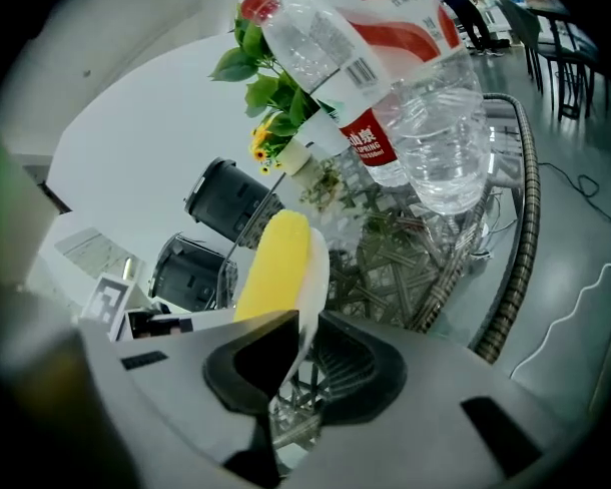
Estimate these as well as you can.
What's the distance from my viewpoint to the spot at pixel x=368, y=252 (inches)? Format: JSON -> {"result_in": 6.0}
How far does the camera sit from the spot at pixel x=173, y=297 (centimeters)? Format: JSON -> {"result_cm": 109.1}
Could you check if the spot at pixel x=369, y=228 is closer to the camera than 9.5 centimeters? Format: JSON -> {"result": false}
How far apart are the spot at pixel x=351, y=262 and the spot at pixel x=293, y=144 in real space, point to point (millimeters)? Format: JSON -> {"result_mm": 394}
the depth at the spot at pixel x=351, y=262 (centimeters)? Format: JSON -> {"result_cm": 16.4}
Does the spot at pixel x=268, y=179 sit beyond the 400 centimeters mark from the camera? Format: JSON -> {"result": false}
